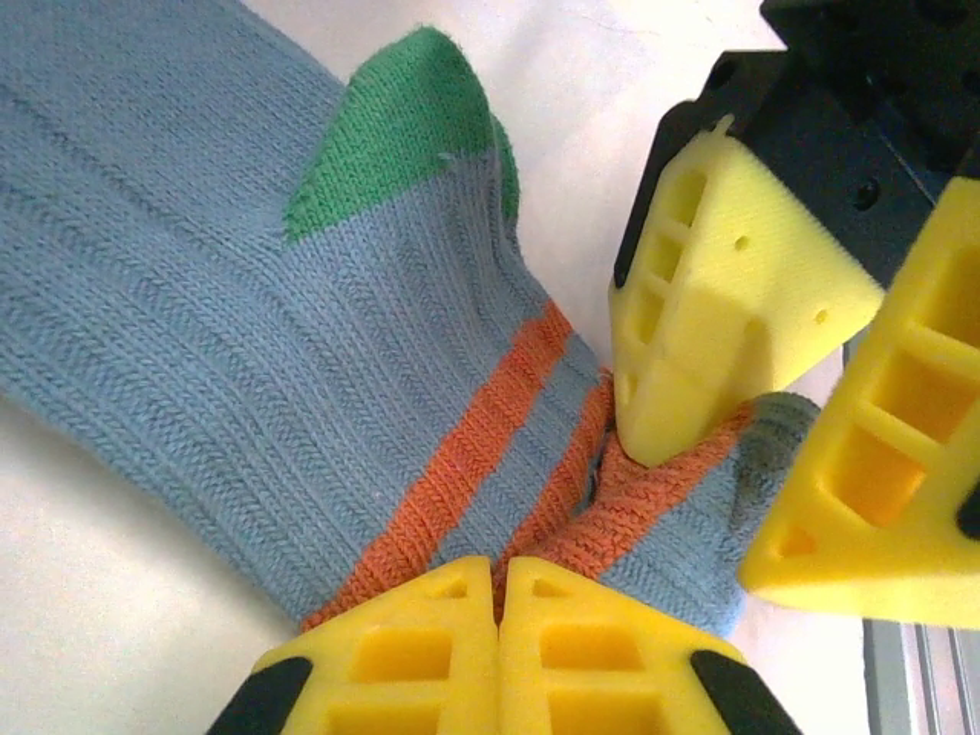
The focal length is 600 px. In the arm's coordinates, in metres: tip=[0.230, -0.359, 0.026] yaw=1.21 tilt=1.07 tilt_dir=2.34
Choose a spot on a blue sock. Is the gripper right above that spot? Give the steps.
Blue sock: pixel (230, 307)
Going straight down, the gripper lands at: (486, 592)
Offset right in the picture ~ -0.047 m
Offset up in the picture ~ 0.035 m
Picture right, in the arm's axes = (cos(yaw), sin(yaw)) = (cos(1.21), sin(1.21)) = (0.353, 0.936)
Picture up, in the arm's axes = (-sin(yaw), cos(yaw)) = (-0.936, 0.353)
Move = offset right * picture right + offset up * picture up = -0.047 * (0.353, 0.936) + 0.035 * (-0.936, 0.353) = (-0.049, -0.032) m
Target = tip + move = (0.230, -0.359) + (-0.049, -0.032) = (0.181, -0.391) m
Distance to move = sqrt((-0.049)**2 + (-0.032)**2) = 0.059 m
Lined up (within 0.02 m)? 0.059 >= 0.02, so no
